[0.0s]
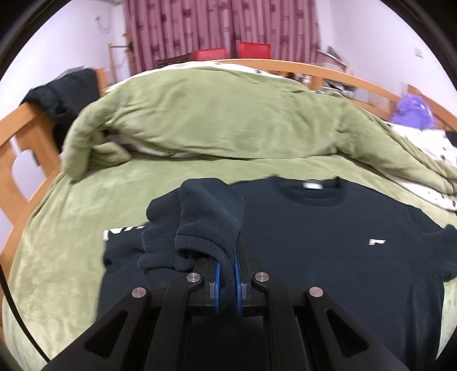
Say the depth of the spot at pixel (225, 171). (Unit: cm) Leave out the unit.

41.4

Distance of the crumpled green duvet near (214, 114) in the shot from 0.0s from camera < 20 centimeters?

No

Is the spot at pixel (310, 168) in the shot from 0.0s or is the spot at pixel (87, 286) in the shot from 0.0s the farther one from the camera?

spot at pixel (310, 168) in the shot from 0.0s

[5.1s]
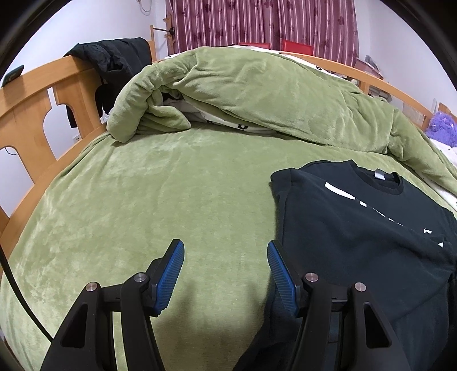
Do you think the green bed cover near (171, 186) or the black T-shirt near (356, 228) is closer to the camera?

black T-shirt

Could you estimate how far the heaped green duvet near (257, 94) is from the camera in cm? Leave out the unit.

39.3

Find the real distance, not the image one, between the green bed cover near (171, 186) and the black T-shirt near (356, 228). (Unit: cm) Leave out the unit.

30.8

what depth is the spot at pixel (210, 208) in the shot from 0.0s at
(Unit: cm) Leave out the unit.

11.3

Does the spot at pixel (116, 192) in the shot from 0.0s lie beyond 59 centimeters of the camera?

No

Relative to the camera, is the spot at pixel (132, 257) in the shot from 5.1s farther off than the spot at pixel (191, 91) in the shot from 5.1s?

No

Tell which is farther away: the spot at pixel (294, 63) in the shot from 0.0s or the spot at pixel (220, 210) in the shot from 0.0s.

spot at pixel (294, 63) in the shot from 0.0s

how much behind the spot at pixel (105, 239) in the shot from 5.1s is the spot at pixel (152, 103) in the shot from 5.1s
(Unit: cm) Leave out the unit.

19.6

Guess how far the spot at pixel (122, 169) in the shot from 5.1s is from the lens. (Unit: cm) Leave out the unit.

35.9

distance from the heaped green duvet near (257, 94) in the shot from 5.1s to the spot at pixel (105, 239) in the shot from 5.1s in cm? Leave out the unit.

46.3

